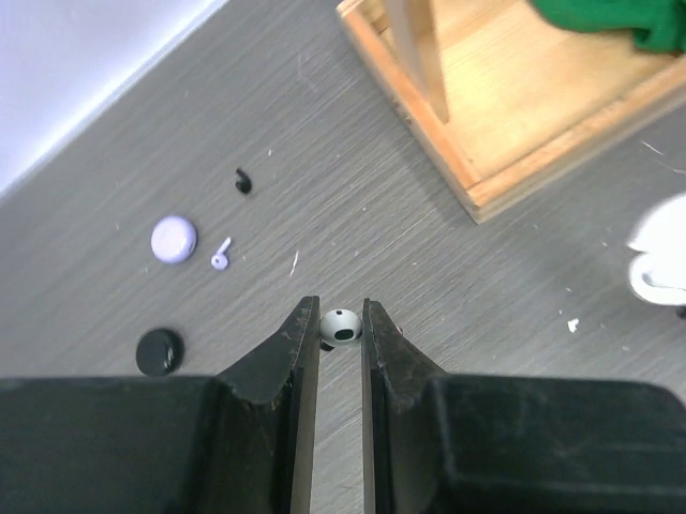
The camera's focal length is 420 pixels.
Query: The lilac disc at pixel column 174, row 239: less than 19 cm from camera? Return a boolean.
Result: false
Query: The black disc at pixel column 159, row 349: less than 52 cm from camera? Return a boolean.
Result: true
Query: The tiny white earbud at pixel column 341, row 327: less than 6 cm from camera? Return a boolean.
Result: false
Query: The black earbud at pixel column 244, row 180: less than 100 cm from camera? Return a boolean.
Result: true
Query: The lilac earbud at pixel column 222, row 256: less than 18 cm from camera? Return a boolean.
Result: false
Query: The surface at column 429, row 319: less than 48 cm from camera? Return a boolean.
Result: true
